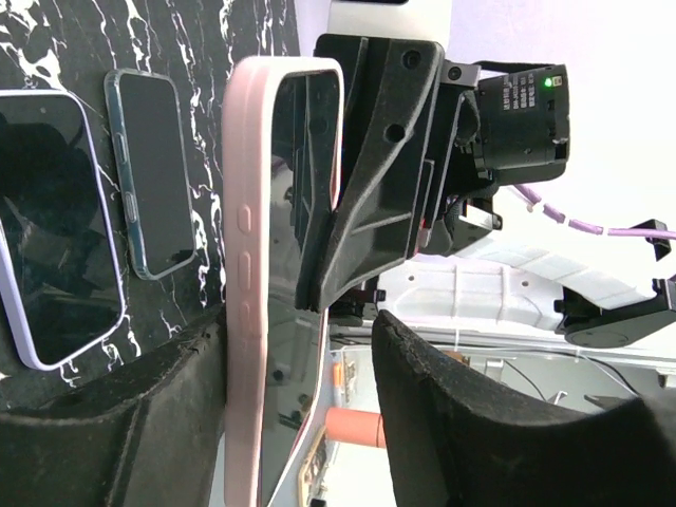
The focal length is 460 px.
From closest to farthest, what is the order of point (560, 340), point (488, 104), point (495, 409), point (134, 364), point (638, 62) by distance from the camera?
point (495, 409), point (134, 364), point (488, 104), point (638, 62), point (560, 340)

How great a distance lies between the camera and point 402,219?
0.718ft

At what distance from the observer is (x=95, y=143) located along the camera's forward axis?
29.0 cm

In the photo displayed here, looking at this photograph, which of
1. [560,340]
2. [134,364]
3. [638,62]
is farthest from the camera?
[560,340]

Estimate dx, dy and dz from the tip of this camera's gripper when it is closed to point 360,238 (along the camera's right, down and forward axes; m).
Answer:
(0.022, -0.026, 0.054)

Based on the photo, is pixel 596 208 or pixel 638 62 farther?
pixel 596 208

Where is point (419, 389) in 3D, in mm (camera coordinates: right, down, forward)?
(15, 24, 83)

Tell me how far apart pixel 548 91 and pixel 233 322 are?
0.230m

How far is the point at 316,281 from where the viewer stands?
0.169m

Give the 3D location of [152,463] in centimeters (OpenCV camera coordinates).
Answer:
(-2.9, 3.3, 6.9)

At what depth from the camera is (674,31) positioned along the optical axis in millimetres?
609

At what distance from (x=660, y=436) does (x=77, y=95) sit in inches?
12.77

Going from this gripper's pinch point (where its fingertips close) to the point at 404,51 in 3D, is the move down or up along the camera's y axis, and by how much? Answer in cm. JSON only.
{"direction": "up", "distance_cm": 10.6}

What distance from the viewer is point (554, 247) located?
37.5 cm

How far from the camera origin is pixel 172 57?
37.2 cm

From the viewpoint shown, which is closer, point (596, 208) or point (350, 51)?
point (350, 51)

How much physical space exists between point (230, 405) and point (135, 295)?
23.9cm

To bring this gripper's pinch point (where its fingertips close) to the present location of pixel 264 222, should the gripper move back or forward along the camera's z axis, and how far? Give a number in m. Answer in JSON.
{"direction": "back", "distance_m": 0.039}

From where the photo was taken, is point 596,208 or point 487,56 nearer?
point 487,56

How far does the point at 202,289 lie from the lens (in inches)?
16.91

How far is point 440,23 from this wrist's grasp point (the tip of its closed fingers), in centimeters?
15.3

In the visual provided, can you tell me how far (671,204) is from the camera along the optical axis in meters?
0.704

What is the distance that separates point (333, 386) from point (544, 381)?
0.410 m

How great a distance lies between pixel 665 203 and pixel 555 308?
14.82 inches

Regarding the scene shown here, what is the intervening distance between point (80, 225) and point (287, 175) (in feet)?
0.613

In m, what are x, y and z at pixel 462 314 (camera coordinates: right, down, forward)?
(0.137, 0.068, 0.519)

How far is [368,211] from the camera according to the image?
201 mm
